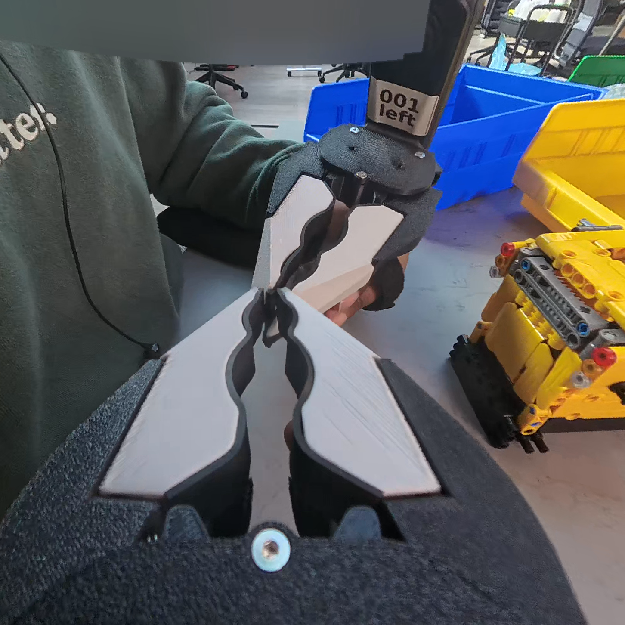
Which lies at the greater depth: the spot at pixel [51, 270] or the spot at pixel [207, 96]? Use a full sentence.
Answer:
From the camera's viewpoint, the farther of the spot at pixel [51, 270] and the spot at pixel [207, 96] is the spot at pixel [207, 96].
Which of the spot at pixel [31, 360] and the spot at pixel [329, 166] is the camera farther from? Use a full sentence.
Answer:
Of the spot at pixel [31, 360] and the spot at pixel [329, 166], the more distant from the viewpoint is the spot at pixel [329, 166].
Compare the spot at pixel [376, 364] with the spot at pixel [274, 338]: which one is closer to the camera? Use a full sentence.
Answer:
Of the spot at pixel [376, 364] and the spot at pixel [274, 338], the one in front from the camera's view is the spot at pixel [376, 364].
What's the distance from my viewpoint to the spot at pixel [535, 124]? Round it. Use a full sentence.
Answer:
From the viewpoint of this photo, the spot at pixel [535, 124] is 43cm away.
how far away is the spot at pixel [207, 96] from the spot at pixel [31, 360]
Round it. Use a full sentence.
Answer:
The direct distance between the spot at pixel [31, 360] and the spot at pixel [207, 96] works out to 30cm.
